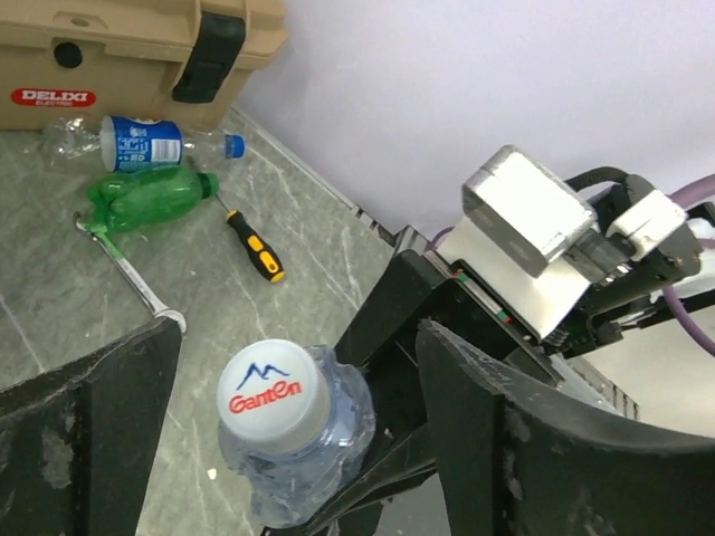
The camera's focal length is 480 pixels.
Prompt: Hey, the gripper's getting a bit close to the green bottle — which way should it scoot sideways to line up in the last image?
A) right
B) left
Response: B)

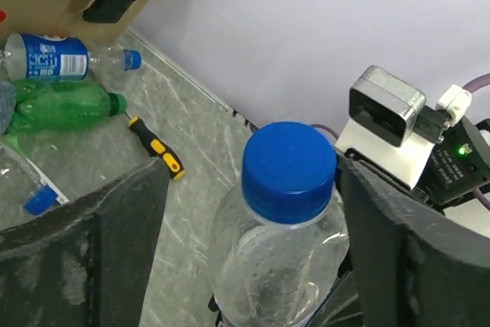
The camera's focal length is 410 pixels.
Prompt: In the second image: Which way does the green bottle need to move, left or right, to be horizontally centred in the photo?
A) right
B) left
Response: A)

